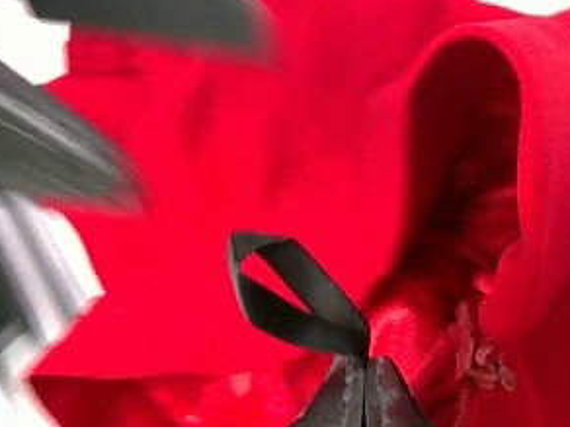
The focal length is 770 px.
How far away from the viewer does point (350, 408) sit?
115mm

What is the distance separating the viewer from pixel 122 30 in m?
0.18

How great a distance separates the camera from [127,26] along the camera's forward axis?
18.2cm

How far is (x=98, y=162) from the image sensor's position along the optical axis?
14.7 centimetres
